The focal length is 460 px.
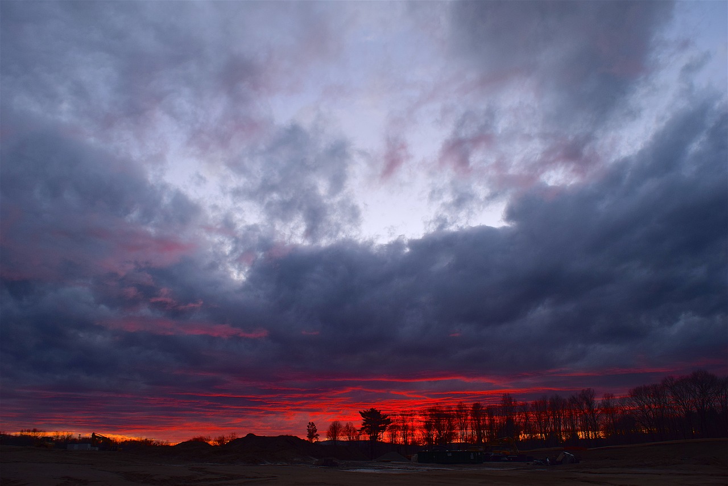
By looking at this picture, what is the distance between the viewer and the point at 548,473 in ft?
175

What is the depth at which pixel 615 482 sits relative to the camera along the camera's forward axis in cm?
3909

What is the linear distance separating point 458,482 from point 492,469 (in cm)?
3105

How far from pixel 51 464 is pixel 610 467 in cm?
6988

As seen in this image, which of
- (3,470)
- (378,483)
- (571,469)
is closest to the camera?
(378,483)

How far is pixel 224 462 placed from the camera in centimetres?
7625

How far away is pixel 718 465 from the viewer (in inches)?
2277

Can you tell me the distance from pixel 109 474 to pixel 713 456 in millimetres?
75262

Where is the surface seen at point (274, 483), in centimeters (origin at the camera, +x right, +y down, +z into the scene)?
(-668, 1802, 3462)

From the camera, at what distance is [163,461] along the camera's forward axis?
7250cm

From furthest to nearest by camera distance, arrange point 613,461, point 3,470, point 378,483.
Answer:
point 613,461
point 3,470
point 378,483

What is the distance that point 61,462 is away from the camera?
186ft

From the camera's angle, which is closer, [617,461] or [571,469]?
[571,469]

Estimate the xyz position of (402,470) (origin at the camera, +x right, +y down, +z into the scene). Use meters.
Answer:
(5.22, 30.88, 62.75)

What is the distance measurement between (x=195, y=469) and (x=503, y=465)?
49323mm

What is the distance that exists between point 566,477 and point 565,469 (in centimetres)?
1656

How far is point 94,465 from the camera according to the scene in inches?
2191

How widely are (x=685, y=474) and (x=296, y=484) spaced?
41580 millimetres

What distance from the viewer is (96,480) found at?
3831cm

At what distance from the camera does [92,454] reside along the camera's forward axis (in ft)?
247

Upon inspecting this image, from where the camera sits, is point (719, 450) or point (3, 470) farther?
point (719, 450)

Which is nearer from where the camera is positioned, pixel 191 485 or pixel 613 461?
pixel 191 485

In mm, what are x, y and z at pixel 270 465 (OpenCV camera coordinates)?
(-14731, 34970, 72688)
